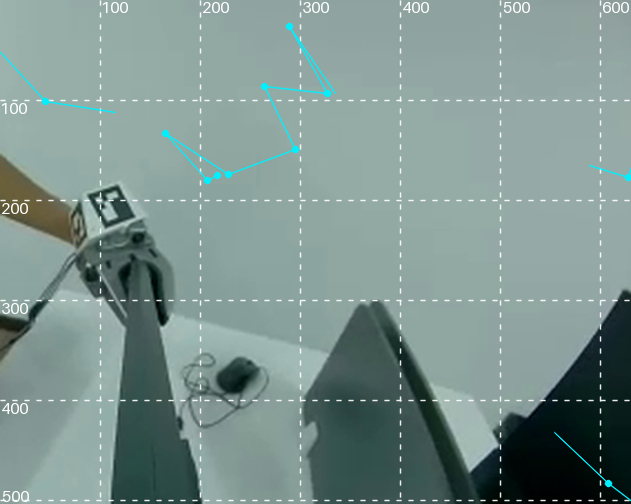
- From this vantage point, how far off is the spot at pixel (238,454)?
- 18.3 inches
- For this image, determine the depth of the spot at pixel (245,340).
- 29.9 inches
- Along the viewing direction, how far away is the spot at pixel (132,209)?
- 16.1 inches
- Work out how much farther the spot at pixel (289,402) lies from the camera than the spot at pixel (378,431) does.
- 9.4 inches
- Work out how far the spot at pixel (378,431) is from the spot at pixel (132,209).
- 16.6 inches
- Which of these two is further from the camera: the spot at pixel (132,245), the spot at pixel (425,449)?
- the spot at pixel (132,245)
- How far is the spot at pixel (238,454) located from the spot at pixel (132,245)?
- 14.4 inches
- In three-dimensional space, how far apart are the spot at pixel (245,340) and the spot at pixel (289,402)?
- 7.8 inches
